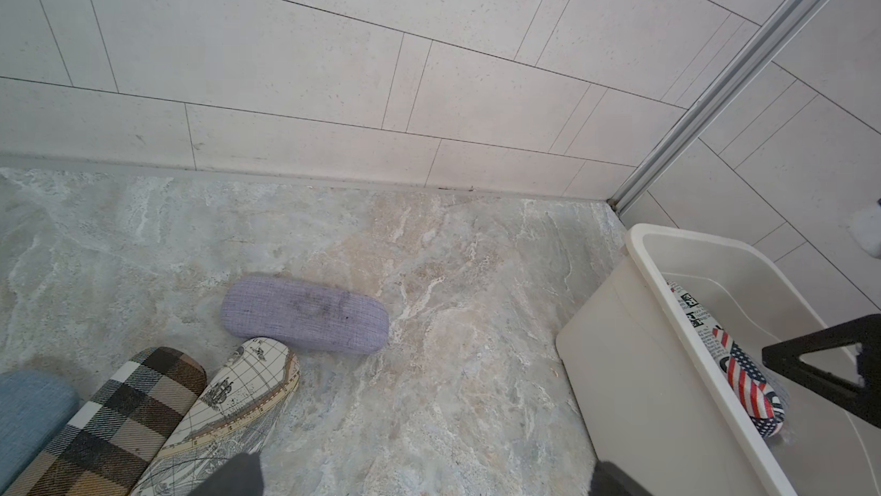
The plaid case at (94, 441) sideways from the fingers: how far in cm? Answer in JSON. Count right as positive.
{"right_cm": -22.3}
Does the map case at (220, 424) lie left or right of the jaws? Answer in JSON.
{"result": "left"}
Determine how far the end effector tips are from the purple case at (304, 316). I need it in cm. Answer in JSON.
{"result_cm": 27.4}
How far from the camera would you say the map case at (220, 424) is in cm? Answer in JSON.
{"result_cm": 26.5}
